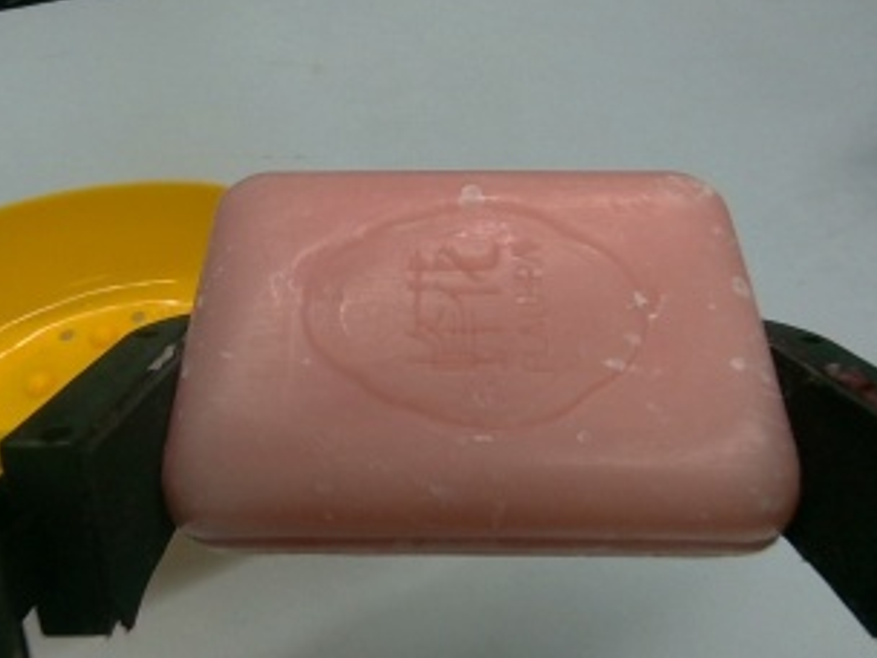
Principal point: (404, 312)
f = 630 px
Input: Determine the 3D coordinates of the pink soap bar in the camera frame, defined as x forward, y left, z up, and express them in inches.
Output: (2.9, -0.3, -0.3)
